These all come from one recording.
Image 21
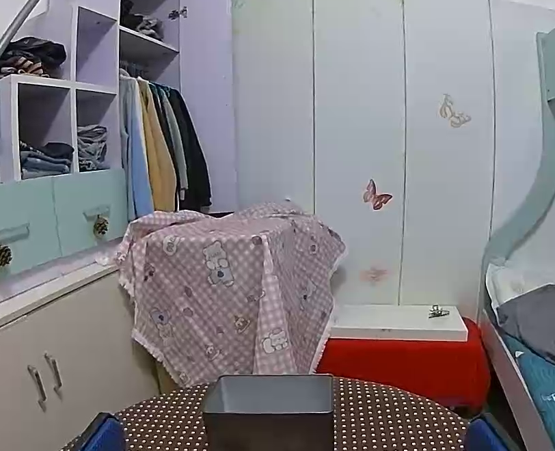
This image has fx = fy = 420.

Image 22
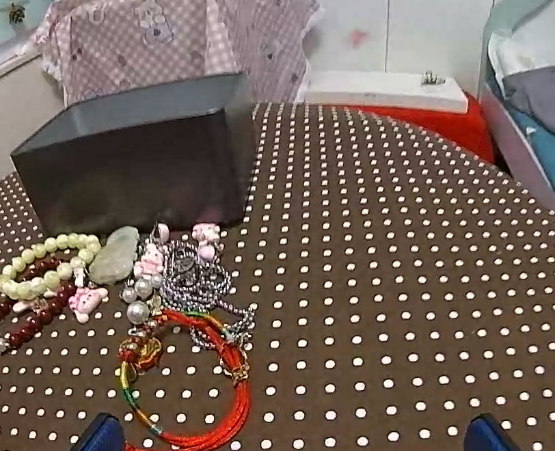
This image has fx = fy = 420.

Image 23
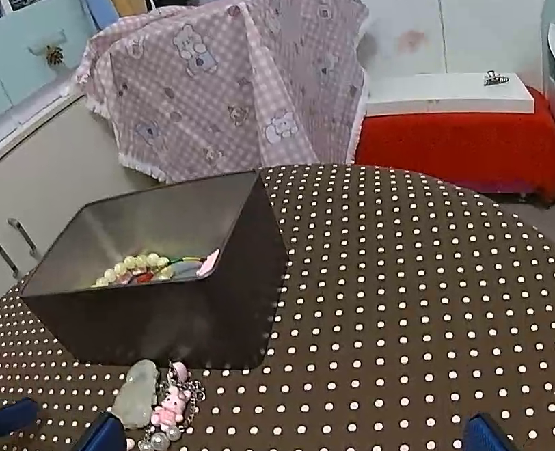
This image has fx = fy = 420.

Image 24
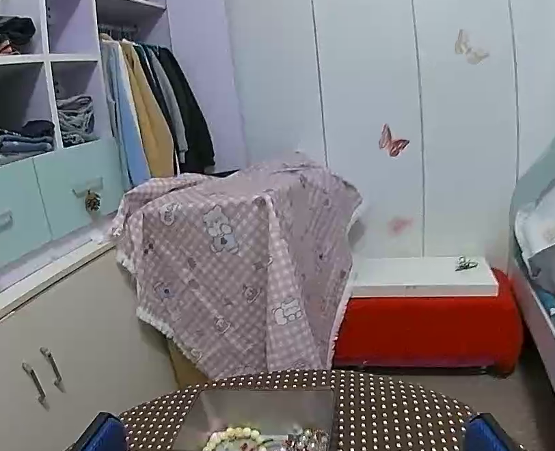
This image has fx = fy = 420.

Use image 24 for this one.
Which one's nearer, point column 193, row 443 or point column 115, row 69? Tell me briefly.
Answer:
Closer: point column 193, row 443
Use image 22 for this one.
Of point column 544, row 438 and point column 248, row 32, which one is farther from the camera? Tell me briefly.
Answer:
Looks like point column 248, row 32.
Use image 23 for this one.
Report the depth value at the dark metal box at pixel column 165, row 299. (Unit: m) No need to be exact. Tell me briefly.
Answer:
The depth is 0.2 m.
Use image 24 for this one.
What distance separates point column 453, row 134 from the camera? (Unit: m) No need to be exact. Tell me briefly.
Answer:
Depth: 1.6 m.
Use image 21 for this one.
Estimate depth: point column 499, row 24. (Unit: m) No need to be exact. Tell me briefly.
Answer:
Its depth is about 1.6 m.
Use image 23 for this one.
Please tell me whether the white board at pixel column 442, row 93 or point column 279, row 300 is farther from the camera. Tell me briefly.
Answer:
The white board at pixel column 442, row 93 is further away.
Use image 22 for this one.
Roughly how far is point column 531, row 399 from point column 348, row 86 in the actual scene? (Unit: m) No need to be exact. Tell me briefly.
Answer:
About 1.4 m, straight-line.
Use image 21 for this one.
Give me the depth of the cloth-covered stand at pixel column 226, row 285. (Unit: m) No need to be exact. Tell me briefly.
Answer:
Maybe 1.2 m.
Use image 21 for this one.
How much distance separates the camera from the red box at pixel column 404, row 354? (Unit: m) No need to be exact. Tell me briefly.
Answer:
It's roughly 1.5 m from the lens.
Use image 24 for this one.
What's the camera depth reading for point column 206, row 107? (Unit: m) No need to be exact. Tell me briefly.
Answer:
About 1.7 m from the camera.
